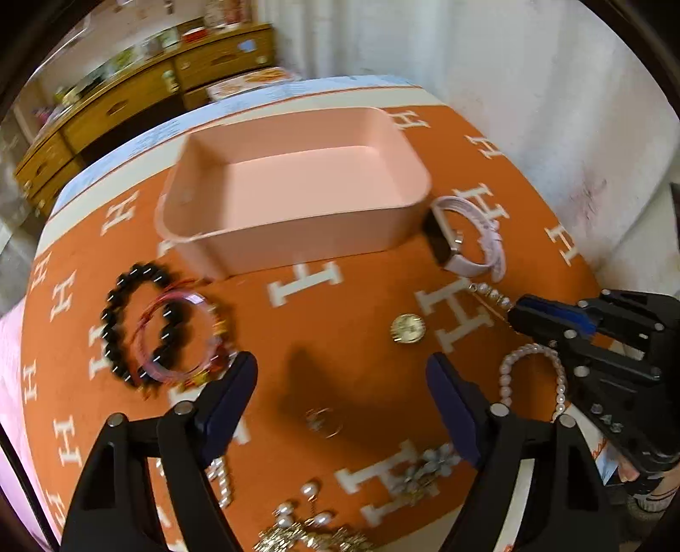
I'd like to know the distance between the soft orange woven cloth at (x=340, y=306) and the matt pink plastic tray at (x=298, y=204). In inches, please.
3.5
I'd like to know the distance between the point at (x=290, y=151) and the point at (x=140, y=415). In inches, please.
9.8
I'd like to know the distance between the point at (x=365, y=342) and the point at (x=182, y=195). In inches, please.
6.7
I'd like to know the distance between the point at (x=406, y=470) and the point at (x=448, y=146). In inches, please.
12.1
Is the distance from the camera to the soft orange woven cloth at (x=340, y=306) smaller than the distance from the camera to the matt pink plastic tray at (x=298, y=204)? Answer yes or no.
yes
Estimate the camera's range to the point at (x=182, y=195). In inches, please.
6.5
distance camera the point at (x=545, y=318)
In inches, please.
4.7
